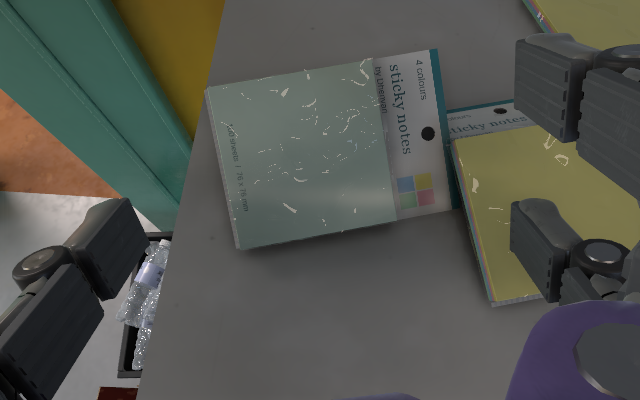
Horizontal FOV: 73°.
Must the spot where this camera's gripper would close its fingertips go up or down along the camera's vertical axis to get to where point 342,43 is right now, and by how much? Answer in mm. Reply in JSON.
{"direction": "up", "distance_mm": 92}

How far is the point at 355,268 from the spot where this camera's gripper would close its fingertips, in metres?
0.072

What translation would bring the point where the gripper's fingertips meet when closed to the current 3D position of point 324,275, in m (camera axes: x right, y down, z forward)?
(0.003, 0.040, 0.059)

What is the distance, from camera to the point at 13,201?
151.3 centimetres

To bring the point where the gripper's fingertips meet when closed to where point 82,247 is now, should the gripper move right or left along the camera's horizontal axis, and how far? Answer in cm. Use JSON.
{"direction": "left", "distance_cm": 6.7}

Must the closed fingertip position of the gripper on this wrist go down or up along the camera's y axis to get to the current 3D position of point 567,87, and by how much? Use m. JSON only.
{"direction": "up", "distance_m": 0.022}

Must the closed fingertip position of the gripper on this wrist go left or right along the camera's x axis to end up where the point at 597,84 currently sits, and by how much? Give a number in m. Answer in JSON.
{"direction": "right", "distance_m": 0.057}

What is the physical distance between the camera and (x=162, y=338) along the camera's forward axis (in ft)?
0.644

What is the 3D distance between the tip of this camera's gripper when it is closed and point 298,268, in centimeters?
7.1

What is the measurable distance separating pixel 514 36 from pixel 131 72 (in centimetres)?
53.2

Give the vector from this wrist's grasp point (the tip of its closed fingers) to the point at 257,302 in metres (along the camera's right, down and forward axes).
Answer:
(-0.028, 0.052, 0.054)

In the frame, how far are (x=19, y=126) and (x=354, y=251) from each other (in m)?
1.864

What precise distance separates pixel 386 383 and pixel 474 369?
3.9 cm

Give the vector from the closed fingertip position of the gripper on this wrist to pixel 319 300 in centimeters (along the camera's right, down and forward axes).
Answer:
(0.1, 5.1, 5.4)

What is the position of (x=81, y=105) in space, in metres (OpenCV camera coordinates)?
(-0.407, -0.161, 0.734)

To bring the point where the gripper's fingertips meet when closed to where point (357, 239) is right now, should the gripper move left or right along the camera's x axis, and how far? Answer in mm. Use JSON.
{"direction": "right", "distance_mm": 19}

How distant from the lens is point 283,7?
0.274m

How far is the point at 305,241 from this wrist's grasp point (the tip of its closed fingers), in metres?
0.070

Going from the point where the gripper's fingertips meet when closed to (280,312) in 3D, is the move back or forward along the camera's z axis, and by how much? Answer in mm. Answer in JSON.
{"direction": "forward", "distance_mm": 52}

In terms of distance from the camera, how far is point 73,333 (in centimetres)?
11.2
